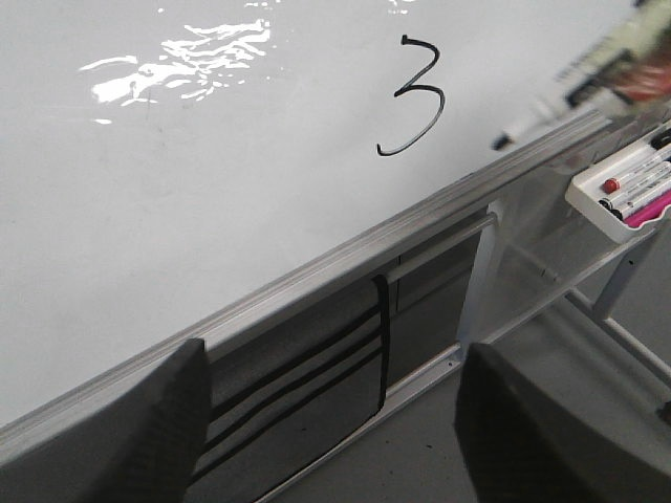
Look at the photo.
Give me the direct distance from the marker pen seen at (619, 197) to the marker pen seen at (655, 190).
About 1.7 inches, straight-line.
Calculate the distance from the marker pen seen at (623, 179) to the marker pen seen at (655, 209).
It's about 1.8 inches.
